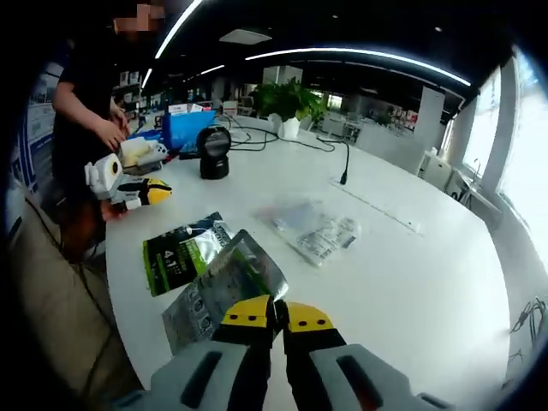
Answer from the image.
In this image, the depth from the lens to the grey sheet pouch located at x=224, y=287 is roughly 13 cm.
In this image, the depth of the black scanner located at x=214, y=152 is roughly 41 cm.
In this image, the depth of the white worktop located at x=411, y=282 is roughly 24 cm.
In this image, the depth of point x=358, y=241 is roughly 32 cm.
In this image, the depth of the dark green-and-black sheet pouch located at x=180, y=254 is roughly 24 cm.
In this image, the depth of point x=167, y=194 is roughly 30 cm.
